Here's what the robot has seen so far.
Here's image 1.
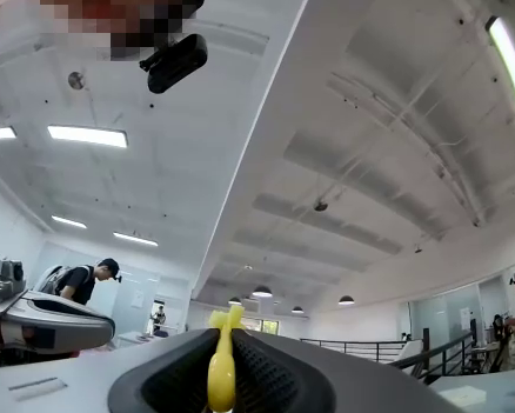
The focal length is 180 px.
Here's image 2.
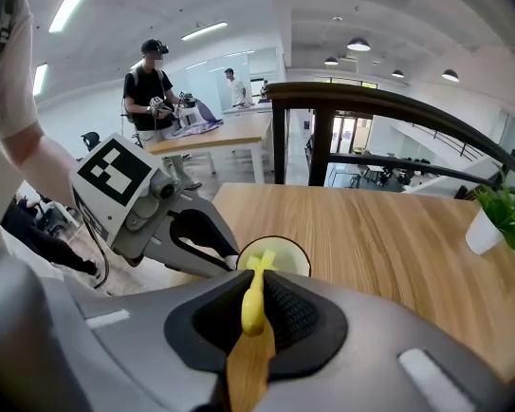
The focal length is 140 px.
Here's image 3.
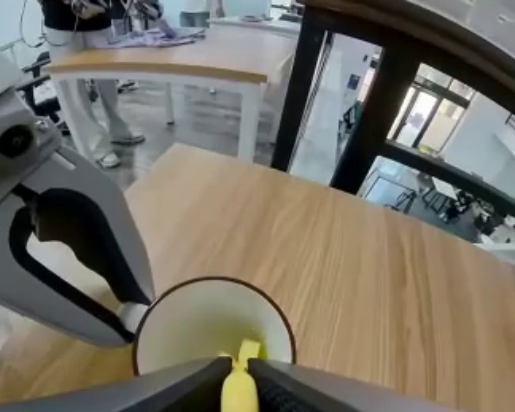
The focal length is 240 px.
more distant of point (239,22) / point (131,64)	Point (239,22)
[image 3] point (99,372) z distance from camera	14cm
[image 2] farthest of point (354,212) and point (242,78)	Point (242,78)
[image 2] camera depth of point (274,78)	353cm
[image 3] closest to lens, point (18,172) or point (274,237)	Point (18,172)
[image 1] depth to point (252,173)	117cm
